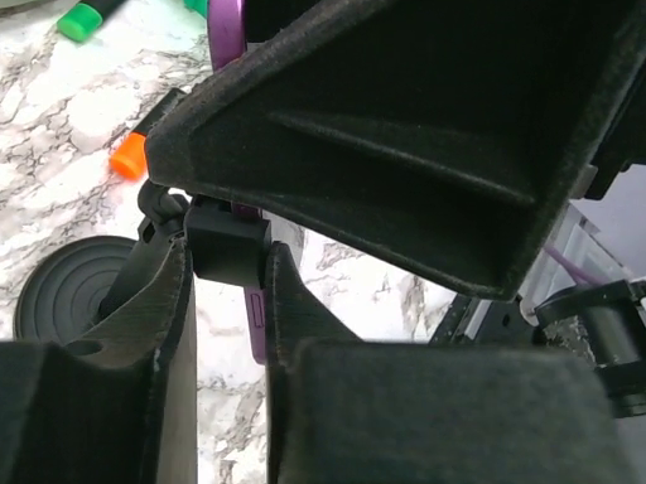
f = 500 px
(1) Sweeping right in the camera image, does the gripper travel toward or away from the orange highlighter at (126, 160)?
Solution: Away from.
(2) After spinning the image a half circle, would the green highlighter at (96, 8) lie right or left of centre?
Solution: Right.
